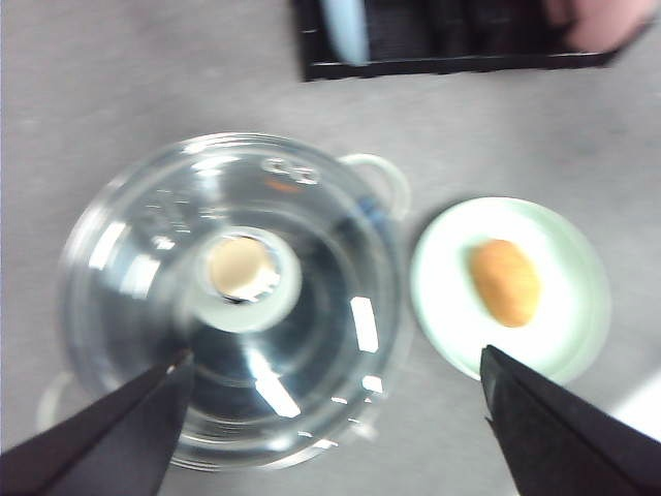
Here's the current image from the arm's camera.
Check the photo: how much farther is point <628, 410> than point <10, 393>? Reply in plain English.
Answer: With point <10, 393> set to zero depth, point <628, 410> sits at 2.7 in.
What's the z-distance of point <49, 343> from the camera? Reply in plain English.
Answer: From where the picture was taken, point <49, 343> is about 17.4 in away.
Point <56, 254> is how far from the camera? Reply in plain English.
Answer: Point <56, 254> lies at roughly 18.3 in from the camera.
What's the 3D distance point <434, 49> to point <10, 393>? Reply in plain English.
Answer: Between point <434, 49> and point <10, 393>, the distance is 23.0 in.
